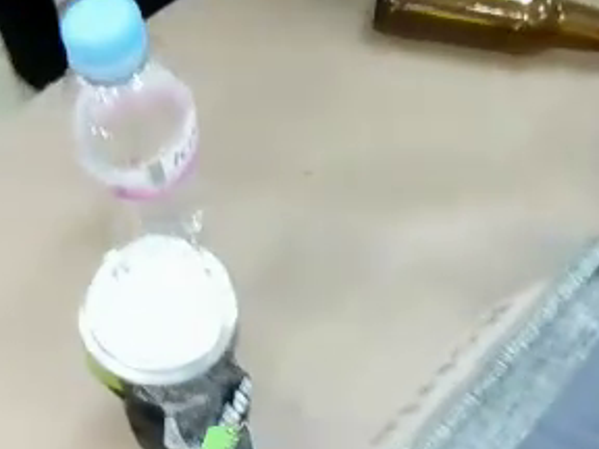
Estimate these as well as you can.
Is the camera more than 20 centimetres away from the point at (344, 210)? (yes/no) Yes.
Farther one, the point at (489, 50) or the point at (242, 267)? My answer is the point at (489, 50).
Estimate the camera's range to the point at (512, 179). Estimated at 44.5 centimetres.
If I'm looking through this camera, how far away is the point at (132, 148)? The point at (132, 148) sits about 31.1 centimetres away.
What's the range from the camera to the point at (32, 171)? Roughly 43.8 centimetres from the viewpoint.
